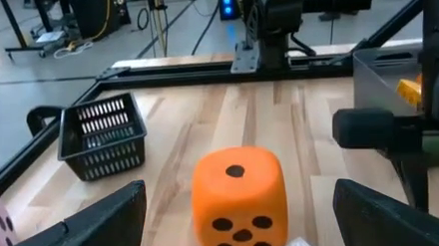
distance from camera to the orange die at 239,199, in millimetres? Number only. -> 260
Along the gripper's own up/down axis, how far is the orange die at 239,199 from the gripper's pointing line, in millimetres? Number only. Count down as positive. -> +81
